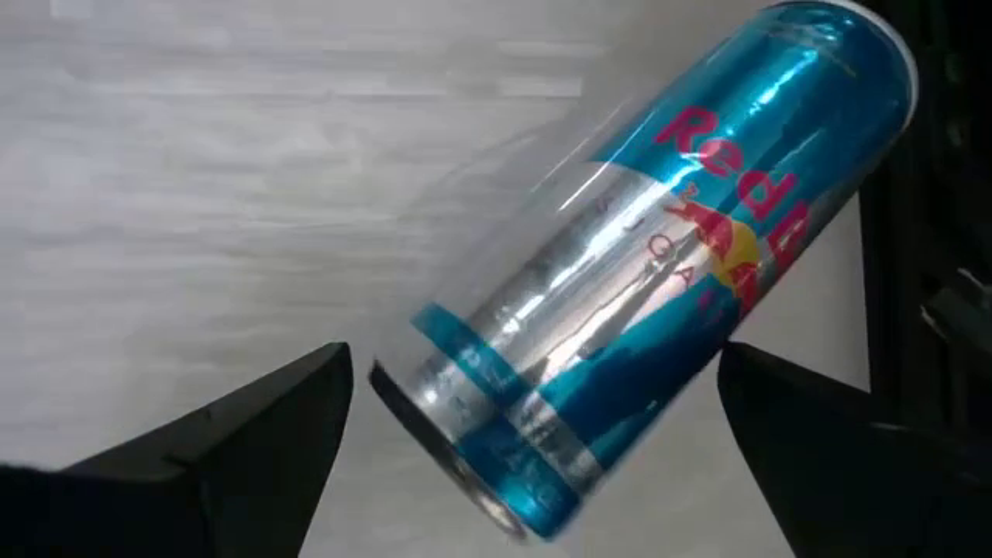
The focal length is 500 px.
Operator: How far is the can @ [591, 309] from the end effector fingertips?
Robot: 0.02 m
